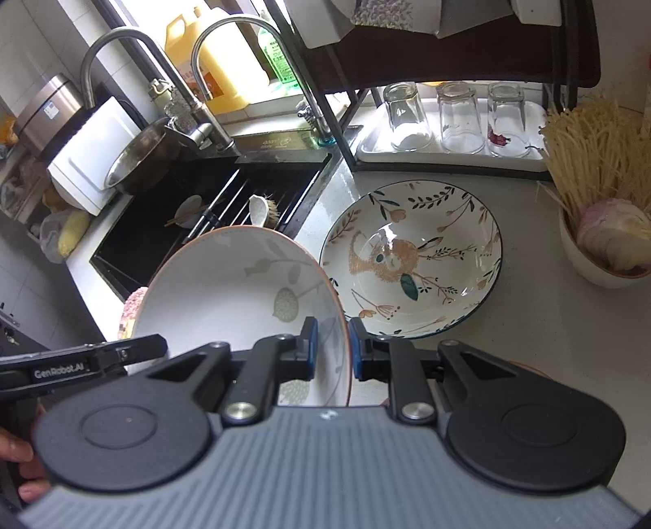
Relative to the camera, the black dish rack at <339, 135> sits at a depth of 38.0 cm.
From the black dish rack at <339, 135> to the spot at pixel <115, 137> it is 87.1 cm.
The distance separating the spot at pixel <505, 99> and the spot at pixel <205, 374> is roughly 39.4 cm.
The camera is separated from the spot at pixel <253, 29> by 58.9 cm.
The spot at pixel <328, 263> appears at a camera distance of 32.4 cm.
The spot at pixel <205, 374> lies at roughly 6.8 cm from the camera.
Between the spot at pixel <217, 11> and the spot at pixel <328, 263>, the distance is 65.0 cm.
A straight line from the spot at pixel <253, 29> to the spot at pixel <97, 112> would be 58.8 cm long.
